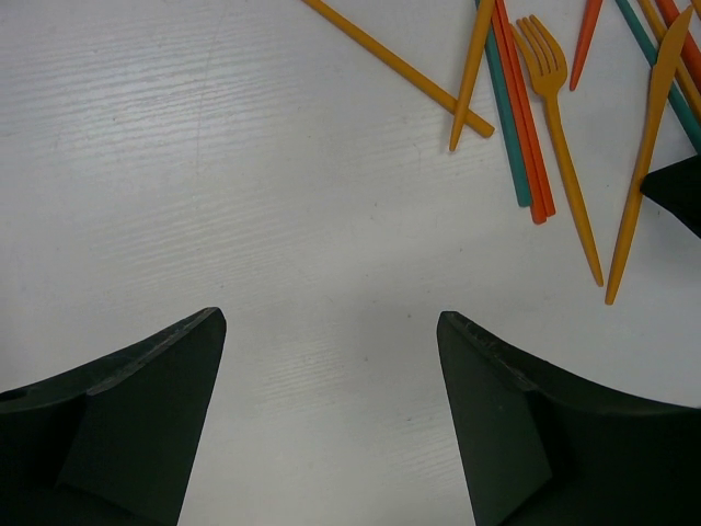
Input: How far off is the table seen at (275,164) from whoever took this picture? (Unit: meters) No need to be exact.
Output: Around 0.25 meters.
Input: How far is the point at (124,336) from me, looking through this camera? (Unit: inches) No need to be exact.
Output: Around 10 inches.
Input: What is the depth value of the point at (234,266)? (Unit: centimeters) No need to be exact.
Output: Around 26 centimeters.
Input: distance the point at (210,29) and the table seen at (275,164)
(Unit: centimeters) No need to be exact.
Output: Around 8 centimeters.
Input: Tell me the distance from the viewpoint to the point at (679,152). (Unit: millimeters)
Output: Around 278 millimeters.
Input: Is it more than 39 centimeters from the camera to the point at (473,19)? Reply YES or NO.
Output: NO.
